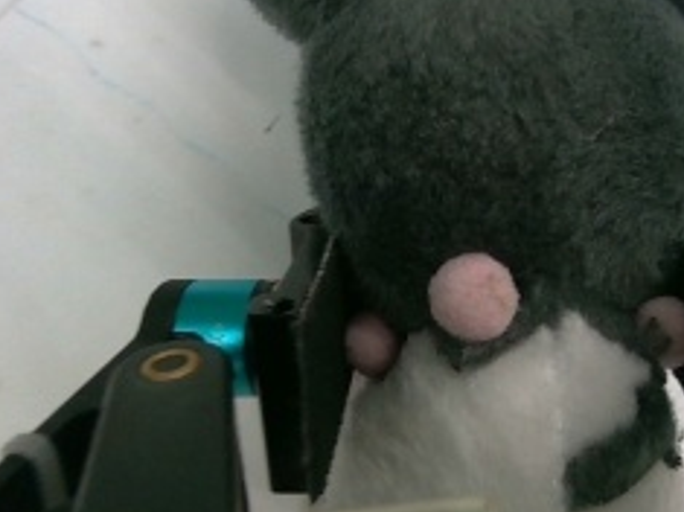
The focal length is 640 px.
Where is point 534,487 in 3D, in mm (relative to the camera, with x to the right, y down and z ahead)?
(20, 25, 66)

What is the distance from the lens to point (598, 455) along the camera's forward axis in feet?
0.22

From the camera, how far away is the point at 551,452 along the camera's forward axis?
66 millimetres

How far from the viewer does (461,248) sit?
0.230 feet

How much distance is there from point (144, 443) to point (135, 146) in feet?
0.27

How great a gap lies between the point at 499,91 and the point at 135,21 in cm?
9.1

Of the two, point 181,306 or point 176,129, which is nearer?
point 181,306

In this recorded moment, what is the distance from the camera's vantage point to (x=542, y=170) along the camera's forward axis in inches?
2.57

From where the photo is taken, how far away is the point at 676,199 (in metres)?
0.07

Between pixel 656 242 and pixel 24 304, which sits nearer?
pixel 656 242

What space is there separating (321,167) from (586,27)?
0.111 ft

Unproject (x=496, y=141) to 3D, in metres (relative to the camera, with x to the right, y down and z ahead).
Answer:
(0.016, -0.012, 0.065)

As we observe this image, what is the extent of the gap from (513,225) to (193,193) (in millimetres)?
76

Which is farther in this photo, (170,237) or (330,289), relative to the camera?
(170,237)

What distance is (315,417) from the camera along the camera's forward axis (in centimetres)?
7.6

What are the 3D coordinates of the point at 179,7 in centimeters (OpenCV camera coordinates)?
(-3.2, -4.9, 12.9)

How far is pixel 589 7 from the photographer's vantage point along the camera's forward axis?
65mm

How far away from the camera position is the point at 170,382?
0.07 m

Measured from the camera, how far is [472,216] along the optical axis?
0.224ft

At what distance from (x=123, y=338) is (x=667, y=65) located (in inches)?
4.07
